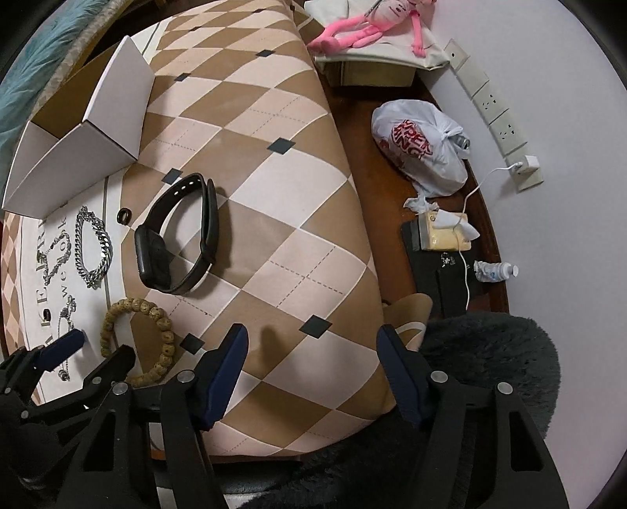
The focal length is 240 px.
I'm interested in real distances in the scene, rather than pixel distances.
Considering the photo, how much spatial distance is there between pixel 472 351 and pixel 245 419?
0.163 meters

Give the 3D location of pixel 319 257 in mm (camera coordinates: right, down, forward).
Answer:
(5, -6, 146)

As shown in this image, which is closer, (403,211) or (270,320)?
(270,320)

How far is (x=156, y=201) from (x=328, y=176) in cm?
11.2

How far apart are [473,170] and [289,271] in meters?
0.667

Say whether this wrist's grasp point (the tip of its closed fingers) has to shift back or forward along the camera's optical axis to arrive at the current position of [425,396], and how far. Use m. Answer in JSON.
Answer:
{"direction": "back", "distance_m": 0.065}

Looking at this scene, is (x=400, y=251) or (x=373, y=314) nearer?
(x=373, y=314)

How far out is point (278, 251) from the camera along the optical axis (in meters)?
0.146

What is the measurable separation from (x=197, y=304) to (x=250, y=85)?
0.177 meters

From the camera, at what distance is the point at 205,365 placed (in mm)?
78

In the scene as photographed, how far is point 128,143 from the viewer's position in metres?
0.130

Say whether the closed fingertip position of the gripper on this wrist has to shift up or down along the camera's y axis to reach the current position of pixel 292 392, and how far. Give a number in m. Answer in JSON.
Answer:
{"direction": "down", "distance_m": 0.045}

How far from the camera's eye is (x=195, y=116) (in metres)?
0.152

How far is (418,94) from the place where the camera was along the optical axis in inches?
22.97

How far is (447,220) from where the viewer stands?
49.8 cm

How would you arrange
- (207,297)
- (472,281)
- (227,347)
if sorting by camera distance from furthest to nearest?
1. (472,281)
2. (207,297)
3. (227,347)

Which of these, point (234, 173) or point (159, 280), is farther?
point (234, 173)

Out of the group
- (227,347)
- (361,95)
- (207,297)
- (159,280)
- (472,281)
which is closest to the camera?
(227,347)

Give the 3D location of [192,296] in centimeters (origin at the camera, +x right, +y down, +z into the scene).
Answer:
(-7.7, 2.0, 14.4)

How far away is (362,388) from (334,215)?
11.4 cm

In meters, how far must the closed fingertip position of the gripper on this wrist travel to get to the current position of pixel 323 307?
0.020

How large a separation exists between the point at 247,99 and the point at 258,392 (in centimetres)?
21.6

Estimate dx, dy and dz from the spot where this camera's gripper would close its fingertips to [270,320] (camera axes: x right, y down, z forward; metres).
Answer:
(-0.026, -0.004, 0.014)

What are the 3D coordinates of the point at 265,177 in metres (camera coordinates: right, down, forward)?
(-0.030, -0.058, 0.149)

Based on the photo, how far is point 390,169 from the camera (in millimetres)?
605

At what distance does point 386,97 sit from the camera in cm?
61.2

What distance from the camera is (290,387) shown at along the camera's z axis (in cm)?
14.1
